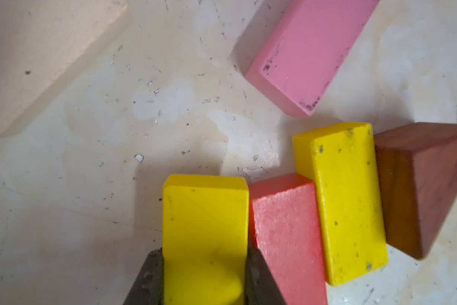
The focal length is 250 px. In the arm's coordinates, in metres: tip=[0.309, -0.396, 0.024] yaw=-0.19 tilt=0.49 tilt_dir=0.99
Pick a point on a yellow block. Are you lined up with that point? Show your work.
Yellow block: at (205, 241)
Spot straight below the gripper: (198, 265)
Error right in the image ≈ 0.001 m
Error up in the image ≈ 0.012 m
Image right, in the arm's axes = (cos(yaw), sin(yaw)) = (cos(-0.19), sin(-0.19)) = (0.982, -0.189)
Image up, in the arm's axes = (-sin(yaw), cos(yaw)) = (0.189, 0.982)
Move = error right × image right + error up × image up = 0.001 × (0.982, -0.189) + 0.012 × (0.189, 0.982) = (0.003, 0.012) m
New position = tip + move = (0.309, -0.396) + (0.003, 0.012) = (0.312, -0.384) m
Length of the move = √(0.003² + 0.012²) = 0.012 m
Lined up (within 0.02 m)? 0.012 < 0.02, so yes
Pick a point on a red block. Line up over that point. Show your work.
Red block: at (284, 205)
Spot straight below the gripper: (198, 265)
Error right in the image ≈ 0.034 m
Error up in the image ≈ 0.021 m
Image right, in the arm's axes = (cos(yaw), sin(yaw)) = (cos(-0.19), sin(-0.19)) = (0.982, -0.189)
Image up, in the arm's axes = (-sin(yaw), cos(yaw)) = (0.189, 0.982)
Move = error right × image right + error up × image up = 0.034 × (0.982, -0.189) + 0.021 × (0.189, 0.982) = (0.037, 0.014) m
New position = tip + move = (0.309, -0.396) + (0.037, 0.014) = (0.346, -0.382) m
Length of the move = √(0.037² + 0.014²) = 0.040 m
Lined up to begin with (within 0.02 m)? 0.040 ≥ 0.02, so no
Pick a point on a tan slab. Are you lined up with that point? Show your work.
Tan slab: at (14, 54)
Spot straight below the gripper: (198, 265)
Error right in the image ≈ -0.060 m
Error up in the image ≈ 0.072 m
Image right, in the arm's axes = (cos(yaw), sin(yaw)) = (cos(-0.19), sin(-0.19)) = (0.982, -0.189)
Image up, in the arm's axes = (-sin(yaw), cos(yaw)) = (0.189, 0.982)
Move = error right × image right + error up × image up = -0.060 × (0.982, -0.189) + 0.072 × (0.189, 0.982) = (-0.045, 0.082) m
New position = tip + move = (0.309, -0.396) + (-0.045, 0.082) = (0.264, -0.314) m
Length of the move = √((-0.045)² + 0.082²) = 0.094 m
Lined up (within 0.02 m)? 0.094 ≥ 0.02, so no
